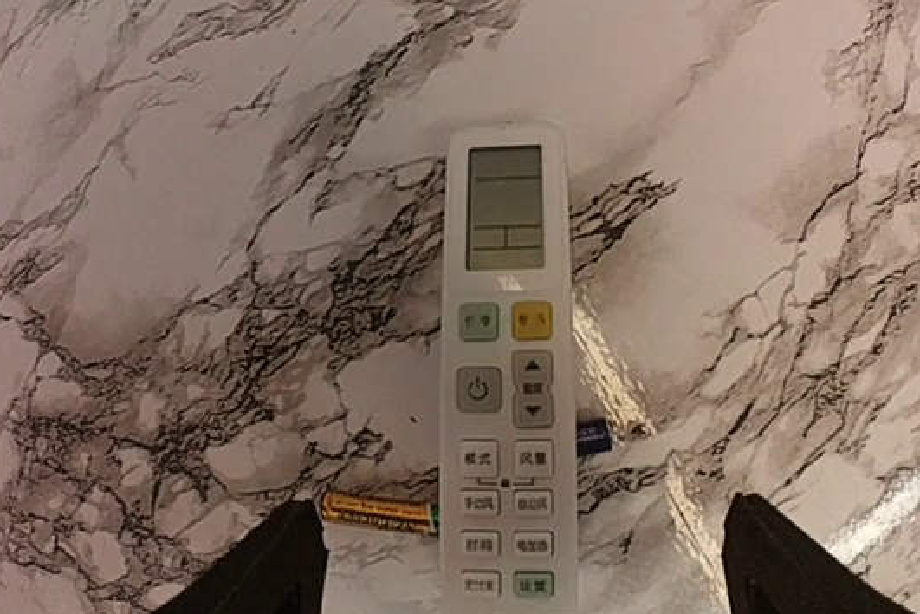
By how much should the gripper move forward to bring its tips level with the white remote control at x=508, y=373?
0.057 metres.
